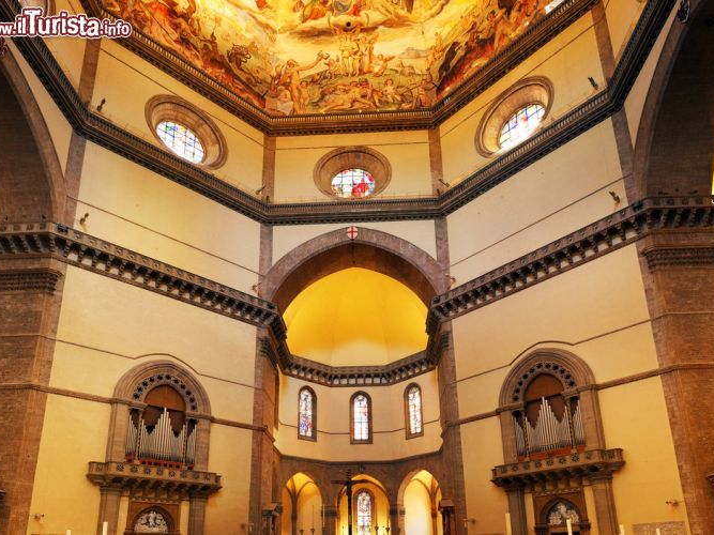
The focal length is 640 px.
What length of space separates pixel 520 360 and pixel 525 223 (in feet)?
16.7

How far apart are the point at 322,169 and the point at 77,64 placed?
1135 cm

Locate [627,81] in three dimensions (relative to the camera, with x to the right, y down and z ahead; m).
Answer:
(8.56, -5.87, 20.43)

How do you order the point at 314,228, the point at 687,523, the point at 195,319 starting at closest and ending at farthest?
1. the point at 687,523
2. the point at 195,319
3. the point at 314,228

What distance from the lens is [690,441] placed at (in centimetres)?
1706

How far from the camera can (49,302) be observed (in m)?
19.5

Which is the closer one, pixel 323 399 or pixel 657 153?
pixel 657 153

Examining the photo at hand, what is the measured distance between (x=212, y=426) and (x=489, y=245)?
492 inches

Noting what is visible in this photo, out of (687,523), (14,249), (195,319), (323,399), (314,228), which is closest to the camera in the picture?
(687,523)

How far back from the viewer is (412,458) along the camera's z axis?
34.4 metres

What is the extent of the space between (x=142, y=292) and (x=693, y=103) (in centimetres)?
1825

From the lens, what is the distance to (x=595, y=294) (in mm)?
20736

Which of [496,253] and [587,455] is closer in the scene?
[587,455]

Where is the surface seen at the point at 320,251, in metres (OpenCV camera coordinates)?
(-1.59, -0.68, 28.19)

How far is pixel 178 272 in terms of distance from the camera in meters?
23.4

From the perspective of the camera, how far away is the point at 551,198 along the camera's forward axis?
23168mm

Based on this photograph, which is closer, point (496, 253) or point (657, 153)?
point (657, 153)

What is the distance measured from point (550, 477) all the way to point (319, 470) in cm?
1683

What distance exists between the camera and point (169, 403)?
2227 centimetres

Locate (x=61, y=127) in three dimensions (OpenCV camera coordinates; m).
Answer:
(-9.65, -4.56, 20.97)

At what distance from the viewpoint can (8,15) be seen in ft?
57.0

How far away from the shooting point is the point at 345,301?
124 feet

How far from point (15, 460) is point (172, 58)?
652 inches
